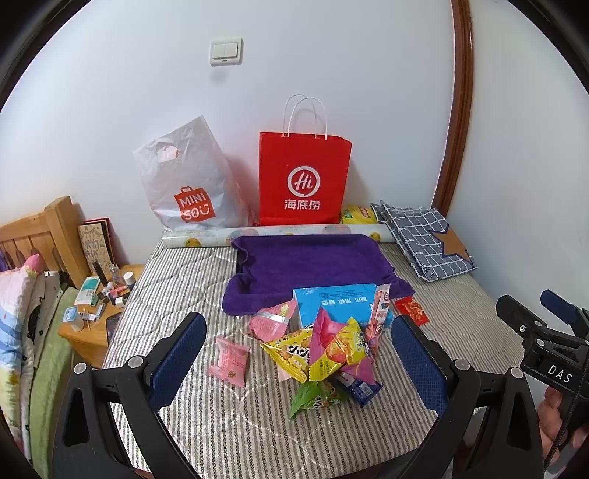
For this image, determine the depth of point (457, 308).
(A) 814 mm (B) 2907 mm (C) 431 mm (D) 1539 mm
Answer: C
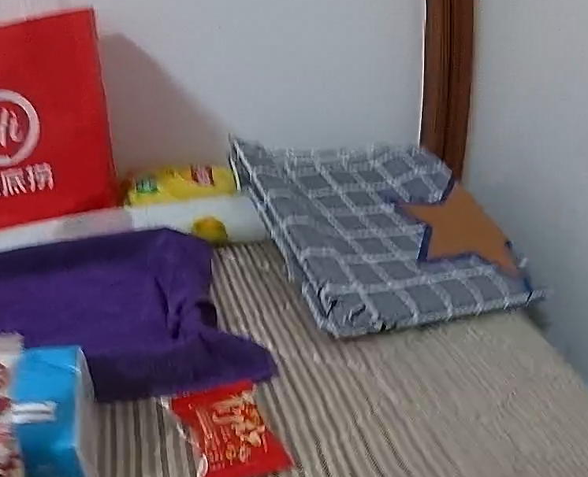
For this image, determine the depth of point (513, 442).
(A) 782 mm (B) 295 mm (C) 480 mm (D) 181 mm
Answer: B
